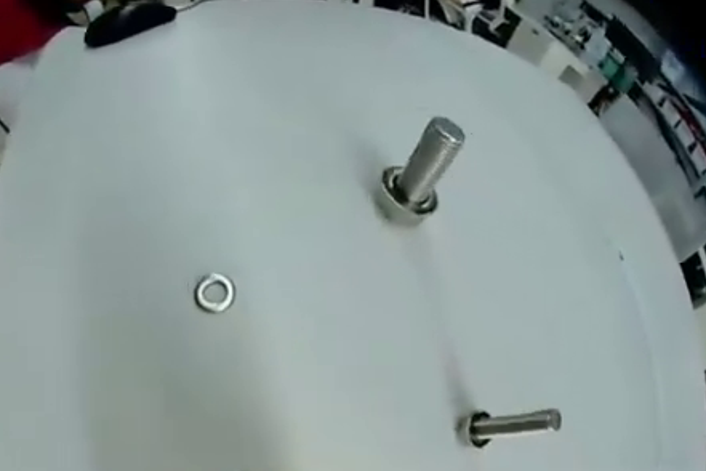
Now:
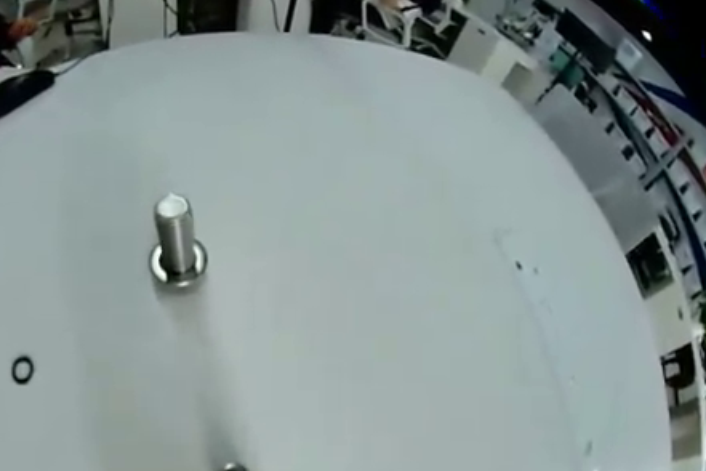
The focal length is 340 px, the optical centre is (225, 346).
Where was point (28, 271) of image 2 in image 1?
[202, 177]
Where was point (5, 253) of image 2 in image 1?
[162, 157]
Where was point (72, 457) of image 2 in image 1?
[295, 413]
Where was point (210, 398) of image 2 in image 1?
[449, 341]
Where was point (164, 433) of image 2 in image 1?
[409, 379]
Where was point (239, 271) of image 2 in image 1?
[449, 215]
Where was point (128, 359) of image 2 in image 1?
[363, 290]
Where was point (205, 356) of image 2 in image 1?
[439, 295]
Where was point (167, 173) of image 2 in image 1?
[350, 109]
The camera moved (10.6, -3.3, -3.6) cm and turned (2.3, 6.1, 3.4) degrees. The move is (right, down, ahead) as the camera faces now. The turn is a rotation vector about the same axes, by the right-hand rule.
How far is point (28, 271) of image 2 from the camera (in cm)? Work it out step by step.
Match in image 1: (202, 177)
Lens distortion: too large to triangulate
Depth by eye ≈ 21.3 cm
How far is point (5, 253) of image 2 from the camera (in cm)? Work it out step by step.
Match in image 1: (162, 157)
Lens distortion: too large to triangulate
Depth by eye ≈ 21.7 cm
